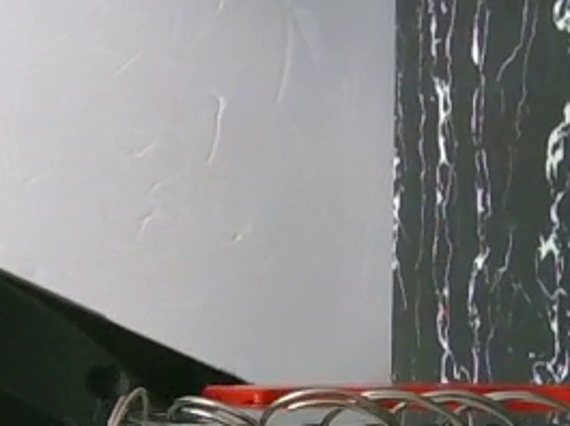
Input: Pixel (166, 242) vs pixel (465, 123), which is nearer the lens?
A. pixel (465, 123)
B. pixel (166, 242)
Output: A.
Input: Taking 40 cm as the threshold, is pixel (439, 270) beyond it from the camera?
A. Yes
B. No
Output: A.
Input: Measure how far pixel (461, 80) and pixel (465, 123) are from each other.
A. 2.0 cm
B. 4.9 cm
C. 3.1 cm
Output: C.
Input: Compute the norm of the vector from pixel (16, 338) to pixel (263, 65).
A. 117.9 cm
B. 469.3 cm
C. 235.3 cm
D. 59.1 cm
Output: D.
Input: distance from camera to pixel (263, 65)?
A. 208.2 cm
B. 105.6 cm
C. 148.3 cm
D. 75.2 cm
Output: D.
